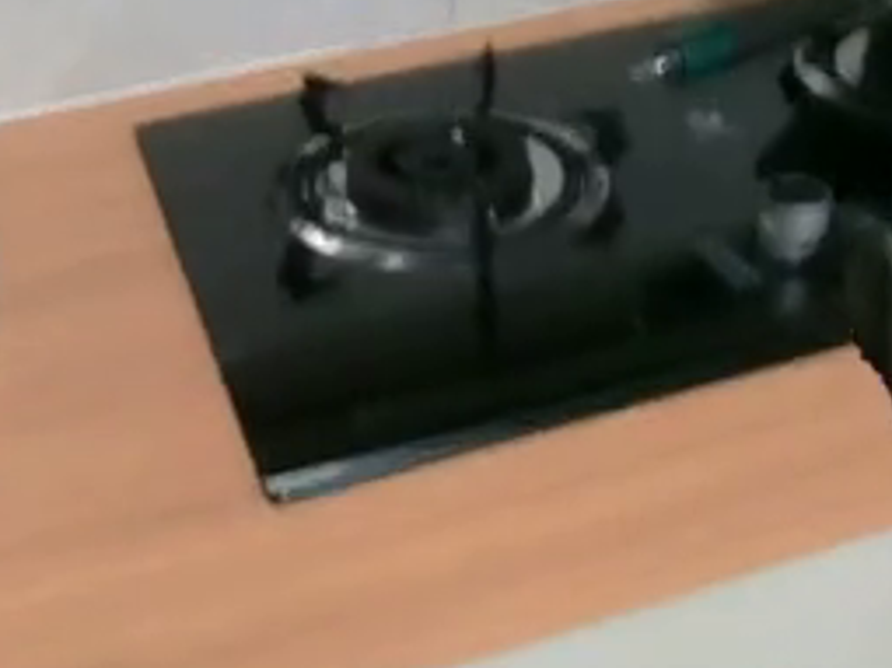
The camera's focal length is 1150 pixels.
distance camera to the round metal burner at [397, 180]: 73.1cm
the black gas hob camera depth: 68.4cm
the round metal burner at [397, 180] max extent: 20.4cm
